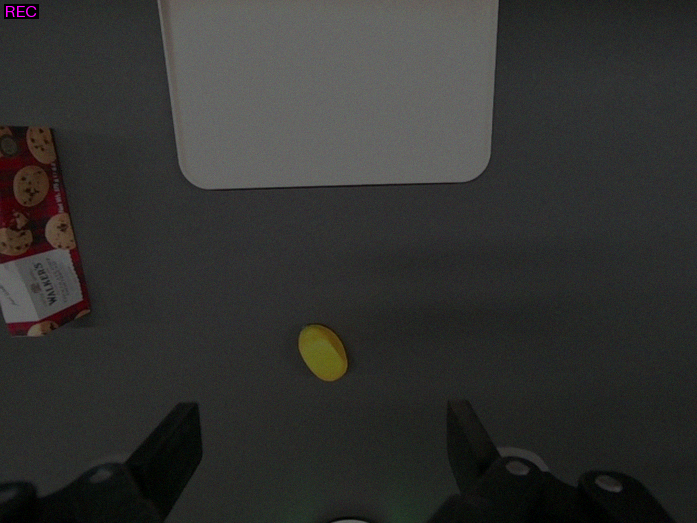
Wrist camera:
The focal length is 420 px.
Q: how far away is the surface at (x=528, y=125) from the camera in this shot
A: 505 millimetres
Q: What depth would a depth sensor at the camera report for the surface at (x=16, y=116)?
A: 495 millimetres
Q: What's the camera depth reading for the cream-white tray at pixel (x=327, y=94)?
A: 495 millimetres
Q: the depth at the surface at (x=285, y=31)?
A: 478 millimetres
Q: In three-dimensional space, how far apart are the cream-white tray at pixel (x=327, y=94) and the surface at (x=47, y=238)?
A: 368 millimetres
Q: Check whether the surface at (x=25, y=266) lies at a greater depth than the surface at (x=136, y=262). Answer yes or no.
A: no
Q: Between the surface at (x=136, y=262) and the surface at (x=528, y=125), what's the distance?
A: 518 millimetres
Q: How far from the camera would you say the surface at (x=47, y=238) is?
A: 490 millimetres
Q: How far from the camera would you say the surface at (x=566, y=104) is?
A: 498 millimetres
